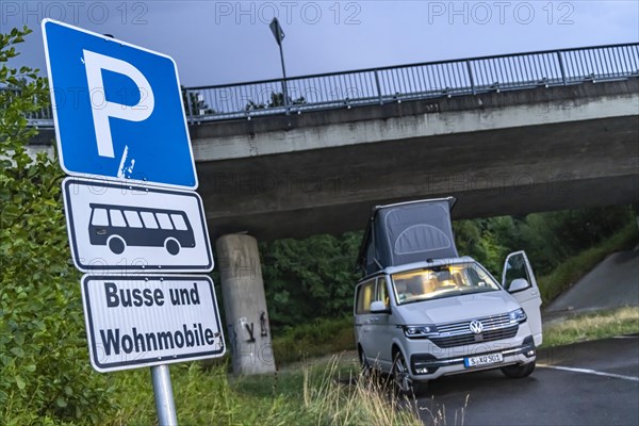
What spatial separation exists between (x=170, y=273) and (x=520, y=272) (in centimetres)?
1046

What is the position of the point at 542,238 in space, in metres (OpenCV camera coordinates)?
(14.32, 1.61, 42.31)

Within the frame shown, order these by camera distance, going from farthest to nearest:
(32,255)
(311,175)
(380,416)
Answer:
(311,175)
(380,416)
(32,255)

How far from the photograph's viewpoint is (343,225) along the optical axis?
22312 millimetres

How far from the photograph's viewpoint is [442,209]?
1304 centimetres

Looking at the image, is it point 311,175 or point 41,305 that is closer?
point 41,305

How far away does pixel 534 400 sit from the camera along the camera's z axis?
27.0 feet

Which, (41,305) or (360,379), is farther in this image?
(360,379)

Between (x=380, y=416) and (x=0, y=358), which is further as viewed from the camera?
(x=380, y=416)

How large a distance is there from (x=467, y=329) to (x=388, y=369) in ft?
5.87

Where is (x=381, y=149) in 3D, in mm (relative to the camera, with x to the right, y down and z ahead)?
(1682, -1711, 17797)

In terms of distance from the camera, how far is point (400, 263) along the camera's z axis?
40.7 ft

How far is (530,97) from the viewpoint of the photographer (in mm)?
17797

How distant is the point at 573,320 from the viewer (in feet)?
65.3

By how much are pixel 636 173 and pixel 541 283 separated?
15567 mm

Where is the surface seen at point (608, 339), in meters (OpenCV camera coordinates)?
(6.21, 2.71, 14.15)

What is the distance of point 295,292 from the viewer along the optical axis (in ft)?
116

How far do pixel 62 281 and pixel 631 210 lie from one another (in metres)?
36.8

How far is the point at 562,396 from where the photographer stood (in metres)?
8.19

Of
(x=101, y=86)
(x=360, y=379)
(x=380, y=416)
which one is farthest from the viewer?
(x=360, y=379)

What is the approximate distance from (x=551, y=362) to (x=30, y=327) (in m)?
10.0

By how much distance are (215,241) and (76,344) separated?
54.3 ft

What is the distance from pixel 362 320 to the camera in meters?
12.6
